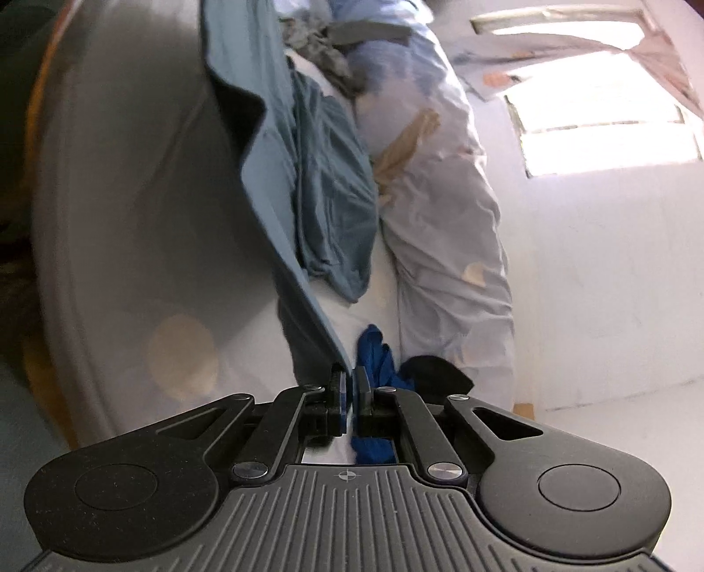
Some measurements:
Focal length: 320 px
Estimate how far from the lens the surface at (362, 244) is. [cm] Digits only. 70
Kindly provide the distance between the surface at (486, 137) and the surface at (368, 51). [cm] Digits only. 78
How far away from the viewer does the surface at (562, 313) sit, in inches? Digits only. 49
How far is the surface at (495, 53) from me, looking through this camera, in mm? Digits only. 1073
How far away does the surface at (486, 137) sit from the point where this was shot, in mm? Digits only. 1280
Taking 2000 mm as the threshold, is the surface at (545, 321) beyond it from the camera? No.
